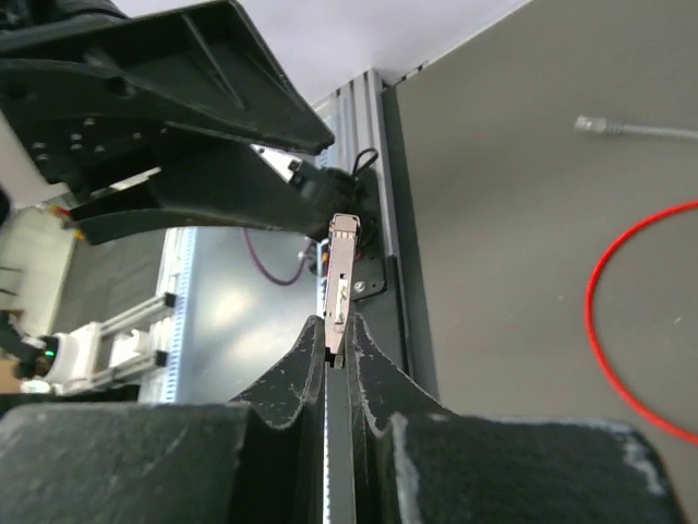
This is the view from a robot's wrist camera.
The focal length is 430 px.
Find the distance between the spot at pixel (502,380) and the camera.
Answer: 17 inches
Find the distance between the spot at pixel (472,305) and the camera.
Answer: 19 inches
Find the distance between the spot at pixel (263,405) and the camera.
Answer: 3 inches
